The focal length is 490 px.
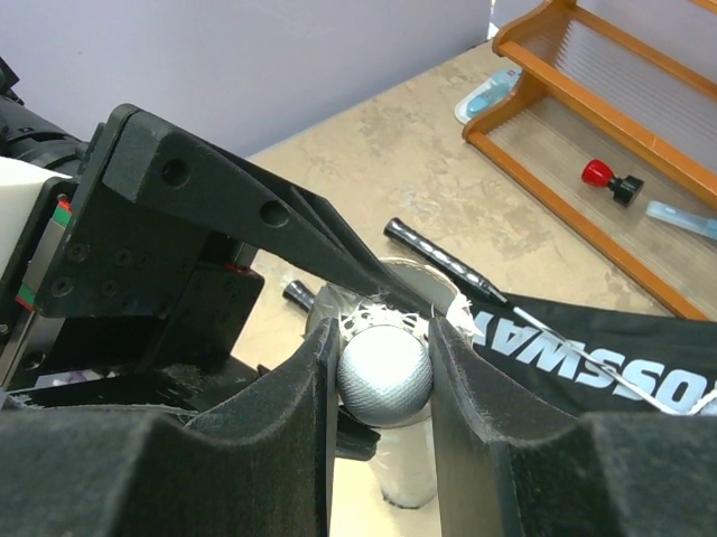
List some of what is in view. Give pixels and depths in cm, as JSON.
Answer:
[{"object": "black CROSSWAY bag", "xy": [691, 358], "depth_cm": 52.2}, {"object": "white feather shuttlecock", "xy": [385, 375], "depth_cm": 12.1}]

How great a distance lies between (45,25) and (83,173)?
579 millimetres

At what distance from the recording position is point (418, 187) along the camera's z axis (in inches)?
28.51

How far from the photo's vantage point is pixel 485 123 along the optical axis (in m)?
0.746

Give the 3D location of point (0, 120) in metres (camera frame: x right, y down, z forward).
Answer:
(-0.124, -0.052, 0.177)

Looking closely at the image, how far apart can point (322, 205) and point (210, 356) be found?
7.9cm

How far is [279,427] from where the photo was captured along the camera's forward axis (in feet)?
0.222

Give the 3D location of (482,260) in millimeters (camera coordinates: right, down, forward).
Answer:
(168, -11, 648)

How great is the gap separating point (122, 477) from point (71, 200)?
0.120 metres

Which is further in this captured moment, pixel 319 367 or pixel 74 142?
pixel 74 142

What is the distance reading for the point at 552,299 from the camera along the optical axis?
1.987 feet

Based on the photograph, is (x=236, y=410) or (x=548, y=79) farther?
(x=548, y=79)

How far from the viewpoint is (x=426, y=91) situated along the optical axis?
832mm

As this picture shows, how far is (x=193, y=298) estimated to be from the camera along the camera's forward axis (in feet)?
0.596

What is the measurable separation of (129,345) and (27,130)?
0.087 meters

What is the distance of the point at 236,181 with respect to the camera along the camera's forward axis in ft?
0.467

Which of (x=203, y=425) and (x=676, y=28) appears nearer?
(x=203, y=425)

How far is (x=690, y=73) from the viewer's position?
0.570 m
